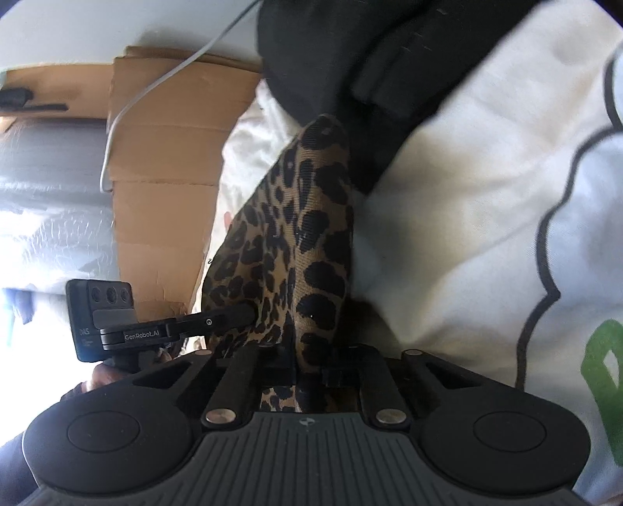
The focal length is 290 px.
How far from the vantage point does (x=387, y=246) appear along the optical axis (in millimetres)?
140

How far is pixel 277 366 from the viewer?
0.09 meters

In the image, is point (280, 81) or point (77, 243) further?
point (77, 243)

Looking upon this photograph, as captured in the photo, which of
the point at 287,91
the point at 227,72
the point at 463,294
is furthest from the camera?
the point at 227,72

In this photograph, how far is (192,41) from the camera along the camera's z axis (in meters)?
0.27

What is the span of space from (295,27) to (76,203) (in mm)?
633

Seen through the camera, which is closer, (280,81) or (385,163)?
(385,163)

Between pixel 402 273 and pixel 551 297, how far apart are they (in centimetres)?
7.3

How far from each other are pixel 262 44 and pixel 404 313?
278 millimetres

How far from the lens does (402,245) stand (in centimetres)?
13.2

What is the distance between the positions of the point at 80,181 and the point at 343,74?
2.215 feet

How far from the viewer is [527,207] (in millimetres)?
78

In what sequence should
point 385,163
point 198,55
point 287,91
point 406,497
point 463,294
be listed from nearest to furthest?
point 406,497, point 463,294, point 385,163, point 287,91, point 198,55

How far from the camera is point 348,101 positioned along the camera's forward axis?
129 mm

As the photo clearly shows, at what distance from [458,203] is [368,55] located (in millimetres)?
78

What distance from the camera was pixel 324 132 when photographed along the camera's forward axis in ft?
0.27

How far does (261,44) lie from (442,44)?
0.22 meters

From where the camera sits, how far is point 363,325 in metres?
0.14

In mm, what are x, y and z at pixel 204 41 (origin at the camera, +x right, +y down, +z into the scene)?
(-136, -291, 278)

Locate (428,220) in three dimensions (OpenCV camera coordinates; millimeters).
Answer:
(54, -19, 120)

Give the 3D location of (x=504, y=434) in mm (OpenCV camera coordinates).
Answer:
(42, 36, 42)

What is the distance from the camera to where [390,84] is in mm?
106
